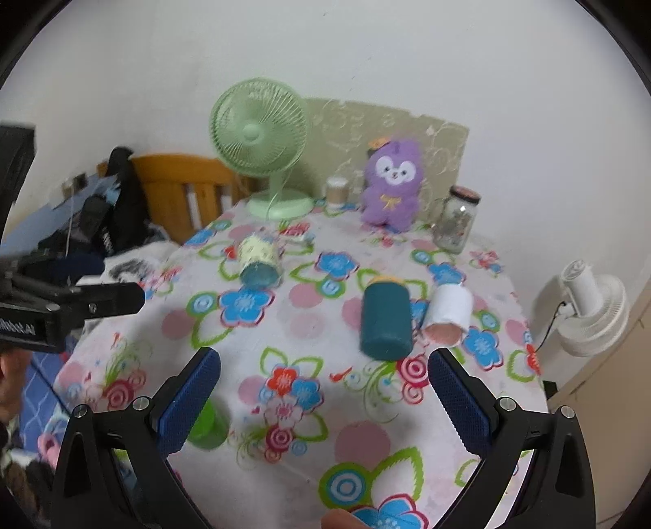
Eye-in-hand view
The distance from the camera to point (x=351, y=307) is 0.369m.
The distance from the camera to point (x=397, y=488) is 0.175m.
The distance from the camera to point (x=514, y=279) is 0.638m.
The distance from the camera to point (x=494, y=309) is 0.381m.
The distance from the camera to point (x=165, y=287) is 0.371m.
